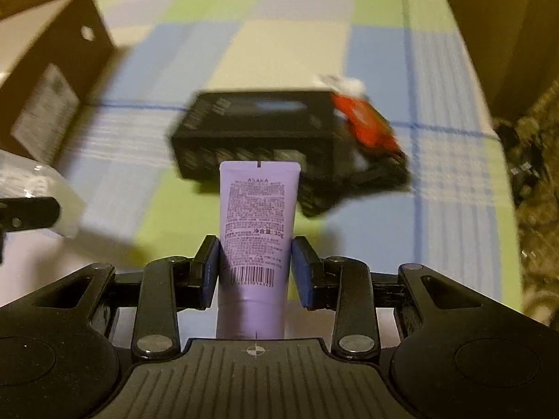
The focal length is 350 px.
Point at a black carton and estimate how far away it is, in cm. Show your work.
Position in the image: (298, 126)
Opposite edges: (170, 136), (346, 133)
Span in the image = √((346 − 170)² + (136 − 133)²) = 176 px
Physical span ≈ 13.0 cm
Depth = focal length × physical span / span in the image = 350 × 13.0 / 176 = 25.9 cm
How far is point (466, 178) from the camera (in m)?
0.259
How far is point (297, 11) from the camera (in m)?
0.446
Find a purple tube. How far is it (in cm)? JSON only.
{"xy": [257, 191], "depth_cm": 14.5}
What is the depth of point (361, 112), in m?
0.266
